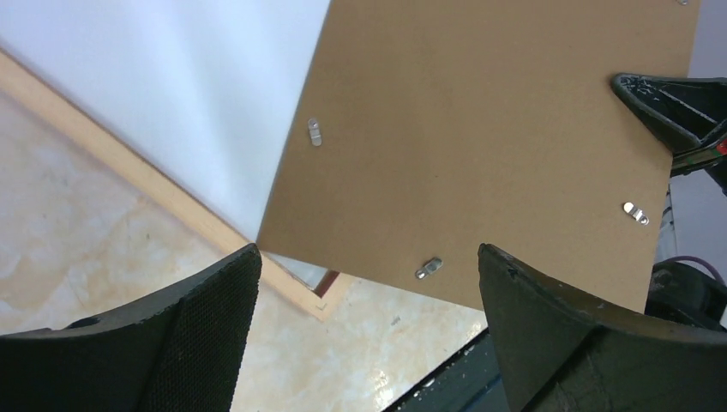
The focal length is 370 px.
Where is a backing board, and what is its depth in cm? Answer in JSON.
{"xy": [485, 148], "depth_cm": 29.4}
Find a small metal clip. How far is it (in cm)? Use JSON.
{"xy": [314, 129], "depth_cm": 29.8}
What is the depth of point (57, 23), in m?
0.223
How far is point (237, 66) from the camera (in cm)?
27.8
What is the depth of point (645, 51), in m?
0.304
